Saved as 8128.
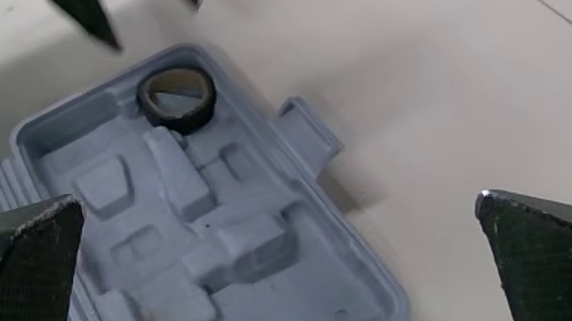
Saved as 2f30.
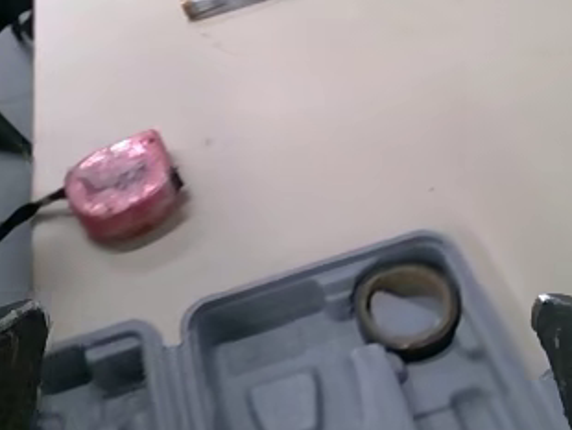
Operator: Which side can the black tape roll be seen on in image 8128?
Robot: left
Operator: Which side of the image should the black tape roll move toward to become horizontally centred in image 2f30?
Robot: left
